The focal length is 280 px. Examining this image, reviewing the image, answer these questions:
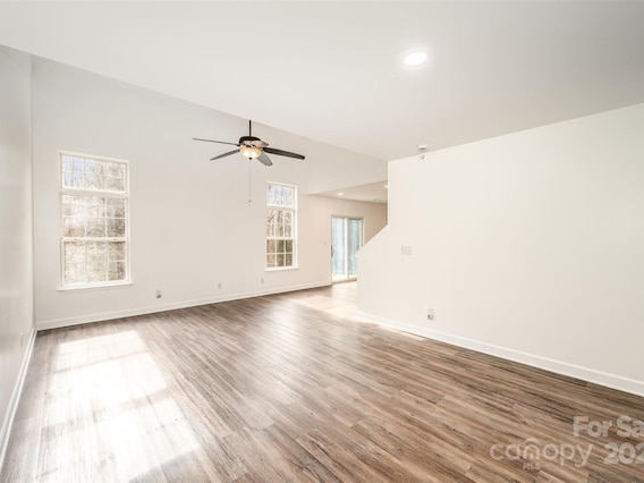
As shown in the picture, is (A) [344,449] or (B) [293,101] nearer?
(A) [344,449]

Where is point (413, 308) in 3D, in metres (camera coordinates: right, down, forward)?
(1.35, 0.99, 4.16)

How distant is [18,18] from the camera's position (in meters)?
1.61

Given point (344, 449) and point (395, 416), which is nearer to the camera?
point (344, 449)

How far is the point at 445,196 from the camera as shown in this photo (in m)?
3.76

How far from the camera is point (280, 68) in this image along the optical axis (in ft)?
6.67

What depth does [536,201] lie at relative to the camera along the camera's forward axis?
3.02m

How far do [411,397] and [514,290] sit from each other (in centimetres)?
177

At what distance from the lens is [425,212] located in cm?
397

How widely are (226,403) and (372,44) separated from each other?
9.52 feet

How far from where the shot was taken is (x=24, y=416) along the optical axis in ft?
7.43

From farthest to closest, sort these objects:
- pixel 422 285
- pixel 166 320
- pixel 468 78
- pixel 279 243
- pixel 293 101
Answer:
pixel 279 243 → pixel 166 320 → pixel 422 285 → pixel 293 101 → pixel 468 78

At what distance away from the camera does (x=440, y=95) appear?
2.35 m

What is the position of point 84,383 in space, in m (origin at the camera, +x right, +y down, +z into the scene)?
(-2.27, 1.36, 2.78)

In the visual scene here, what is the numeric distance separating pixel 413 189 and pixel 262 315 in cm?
331

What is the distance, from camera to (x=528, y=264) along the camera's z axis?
3083 mm

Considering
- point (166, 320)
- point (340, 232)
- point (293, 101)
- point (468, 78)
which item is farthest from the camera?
point (340, 232)

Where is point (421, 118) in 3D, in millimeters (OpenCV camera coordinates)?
(988, -1220, 2804)

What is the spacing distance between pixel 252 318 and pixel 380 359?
100 inches

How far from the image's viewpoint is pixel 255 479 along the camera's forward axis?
165 cm

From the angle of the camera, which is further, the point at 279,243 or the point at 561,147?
the point at 279,243

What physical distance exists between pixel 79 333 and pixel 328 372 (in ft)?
12.2

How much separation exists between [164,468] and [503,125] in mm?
4033
